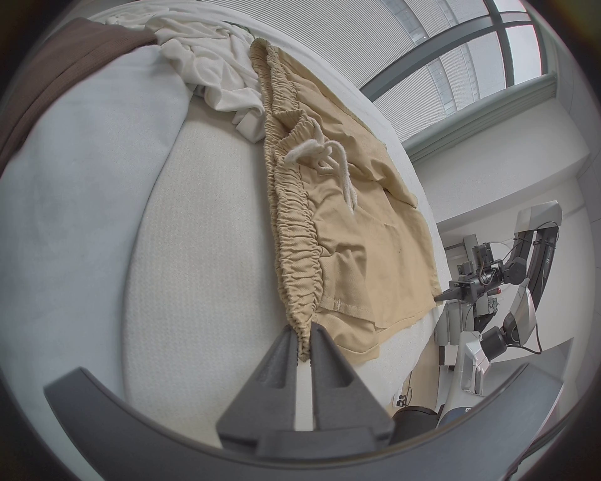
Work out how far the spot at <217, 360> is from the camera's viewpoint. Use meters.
I'd estimate 0.070 meters.

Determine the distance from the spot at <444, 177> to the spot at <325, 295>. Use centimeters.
Close to 213.2 centimeters.

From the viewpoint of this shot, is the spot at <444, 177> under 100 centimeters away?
No

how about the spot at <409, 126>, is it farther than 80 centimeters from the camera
Yes

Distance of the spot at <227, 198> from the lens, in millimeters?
It's about 103 millimeters away.

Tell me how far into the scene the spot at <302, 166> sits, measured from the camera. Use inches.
5.0 inches from the camera.

